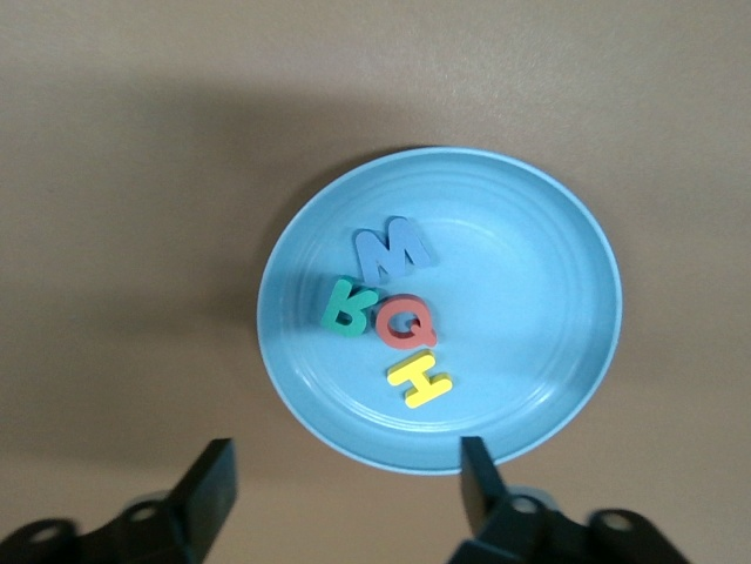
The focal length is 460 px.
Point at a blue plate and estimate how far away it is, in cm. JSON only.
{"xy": [520, 284], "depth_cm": 26.0}
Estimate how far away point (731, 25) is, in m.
0.214
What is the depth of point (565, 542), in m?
0.101
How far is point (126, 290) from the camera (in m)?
0.269
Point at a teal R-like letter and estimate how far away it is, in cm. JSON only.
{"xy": [345, 317], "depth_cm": 26.9}
